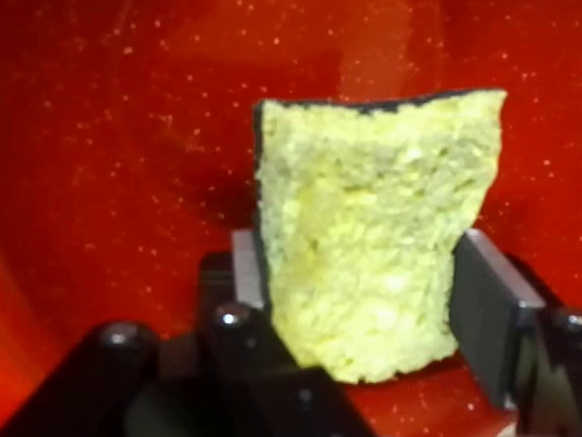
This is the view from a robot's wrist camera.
Q: Check whether the distance from the camera to the spot at (39, 402) exceeds 5 cm.
A: yes
Q: What's the additional depth of the sponge @ (379, 227) compared with the spot at (280, 349)?
A: around 4.2 cm
Q: Say the depth of the spot at (306, 299).
A: around 16.0 cm
